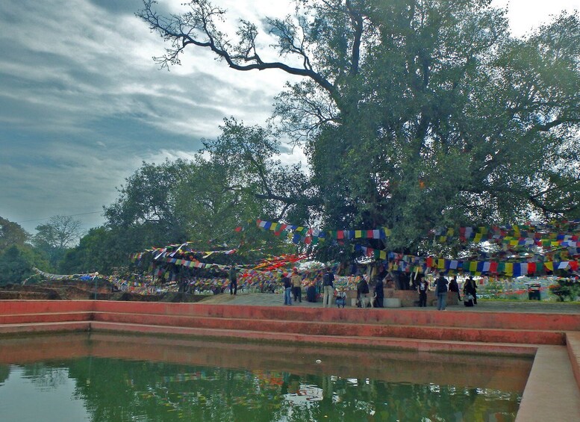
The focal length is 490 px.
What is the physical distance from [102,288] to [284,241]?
1922 centimetres

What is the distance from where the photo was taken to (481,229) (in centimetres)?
1744

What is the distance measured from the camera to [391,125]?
1770 centimetres

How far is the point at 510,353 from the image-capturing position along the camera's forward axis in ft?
36.3

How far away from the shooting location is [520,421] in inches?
185

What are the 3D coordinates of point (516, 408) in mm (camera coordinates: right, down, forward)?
(3192, 2783, 6852)

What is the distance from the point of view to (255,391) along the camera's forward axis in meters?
8.22

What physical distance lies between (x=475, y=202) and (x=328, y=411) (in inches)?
535

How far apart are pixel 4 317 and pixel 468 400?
14.2 m

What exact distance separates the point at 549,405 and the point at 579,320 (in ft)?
23.2

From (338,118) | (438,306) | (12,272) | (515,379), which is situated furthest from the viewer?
(12,272)

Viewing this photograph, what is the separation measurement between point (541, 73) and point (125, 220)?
2965cm

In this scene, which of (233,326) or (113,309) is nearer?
(233,326)

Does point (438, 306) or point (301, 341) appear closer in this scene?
point (301, 341)

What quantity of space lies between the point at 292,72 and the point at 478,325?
1357 centimetres

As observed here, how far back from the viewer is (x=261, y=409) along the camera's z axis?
716cm

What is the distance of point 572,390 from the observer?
6441mm

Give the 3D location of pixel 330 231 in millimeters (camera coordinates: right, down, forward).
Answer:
(1551, 775, 18734)

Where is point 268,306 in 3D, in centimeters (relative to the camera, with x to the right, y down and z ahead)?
(-66, 290, 1479)

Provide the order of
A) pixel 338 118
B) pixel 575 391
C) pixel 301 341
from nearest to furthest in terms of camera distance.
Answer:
pixel 575 391 < pixel 301 341 < pixel 338 118

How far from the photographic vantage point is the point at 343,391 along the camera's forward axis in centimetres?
820

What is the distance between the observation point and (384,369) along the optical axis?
1002cm
